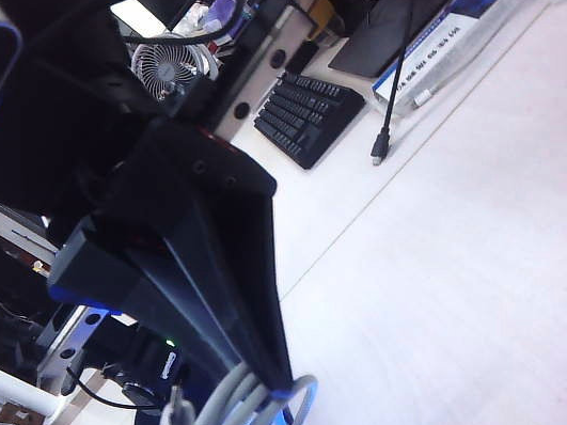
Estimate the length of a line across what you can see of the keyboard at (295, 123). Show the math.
Physical size ≈ 13.8 cm
Endpoints: (277, 146), (329, 83)
Size in pixels = √((329 - 277)² + (146 - 83)²) = 82 px
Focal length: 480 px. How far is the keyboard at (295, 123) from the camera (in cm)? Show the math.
Distance from the camera = focal length × physical size / size in pixels = 480 × 13.8 / 82 = 80.8 cm
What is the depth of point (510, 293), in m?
0.37
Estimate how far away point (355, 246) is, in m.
0.56
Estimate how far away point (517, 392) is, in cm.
32.2
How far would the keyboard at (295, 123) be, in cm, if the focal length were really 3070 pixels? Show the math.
Distance from the camera = focal length × physical size / size in pixels = 3070 × 13.8 / 82 = 516.7 cm
